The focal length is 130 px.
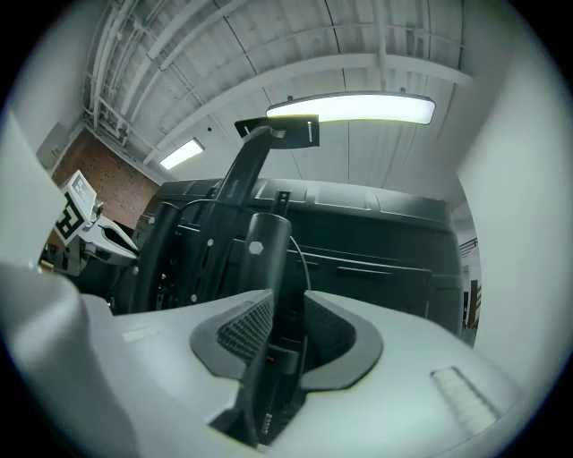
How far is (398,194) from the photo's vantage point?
30.3cm

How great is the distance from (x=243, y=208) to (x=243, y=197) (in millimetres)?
21

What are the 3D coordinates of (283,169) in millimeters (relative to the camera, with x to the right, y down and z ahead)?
(-81, -850, 1896)

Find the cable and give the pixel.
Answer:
(303,262)

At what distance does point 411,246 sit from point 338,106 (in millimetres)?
892

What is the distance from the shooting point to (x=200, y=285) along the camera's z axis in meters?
0.170

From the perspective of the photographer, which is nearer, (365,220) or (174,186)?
(365,220)

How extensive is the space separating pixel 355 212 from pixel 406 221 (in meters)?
0.129

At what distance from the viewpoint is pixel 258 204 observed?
13.03 inches

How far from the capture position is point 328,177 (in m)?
1.858

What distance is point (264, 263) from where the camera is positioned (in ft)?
0.407

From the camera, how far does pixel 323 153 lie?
59.21 inches

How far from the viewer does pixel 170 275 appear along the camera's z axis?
18.7 centimetres

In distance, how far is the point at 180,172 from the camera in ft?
7.465

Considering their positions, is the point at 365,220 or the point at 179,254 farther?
the point at 365,220

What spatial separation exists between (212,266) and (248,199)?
121 mm

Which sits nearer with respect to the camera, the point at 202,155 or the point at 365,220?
the point at 365,220

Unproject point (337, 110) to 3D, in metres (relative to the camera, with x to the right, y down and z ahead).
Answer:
(0.311, -0.737, 0.662)
